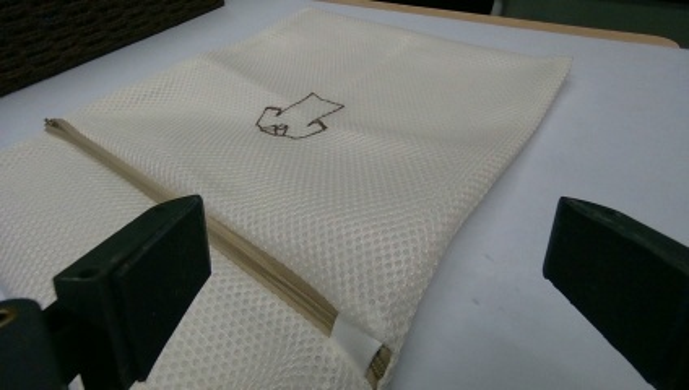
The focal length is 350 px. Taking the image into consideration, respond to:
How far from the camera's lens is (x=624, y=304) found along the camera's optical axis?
72 millimetres

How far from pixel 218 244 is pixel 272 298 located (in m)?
0.042

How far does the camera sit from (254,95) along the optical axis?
28.8 cm

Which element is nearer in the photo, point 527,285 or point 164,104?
point 527,285

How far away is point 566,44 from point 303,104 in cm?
27.1

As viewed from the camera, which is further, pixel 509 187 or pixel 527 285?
pixel 509 187

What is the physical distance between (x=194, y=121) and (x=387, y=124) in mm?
143

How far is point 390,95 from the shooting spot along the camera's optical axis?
11.10 inches

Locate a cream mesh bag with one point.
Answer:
[382, 163]

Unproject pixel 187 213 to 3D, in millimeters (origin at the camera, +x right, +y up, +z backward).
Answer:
(-36, -4, -82)

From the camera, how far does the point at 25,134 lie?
275 millimetres

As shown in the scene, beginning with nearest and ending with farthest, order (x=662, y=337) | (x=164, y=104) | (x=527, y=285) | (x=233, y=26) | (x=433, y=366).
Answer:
(x=662, y=337), (x=433, y=366), (x=527, y=285), (x=164, y=104), (x=233, y=26)

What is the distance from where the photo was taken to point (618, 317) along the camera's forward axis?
0.074 m

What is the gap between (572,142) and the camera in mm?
235

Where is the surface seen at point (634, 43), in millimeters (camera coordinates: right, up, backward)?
(281, 147, -340)

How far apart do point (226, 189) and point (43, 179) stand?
13.1 cm

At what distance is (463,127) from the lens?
0.809 feet

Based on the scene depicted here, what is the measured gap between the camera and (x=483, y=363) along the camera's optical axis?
13.9 centimetres
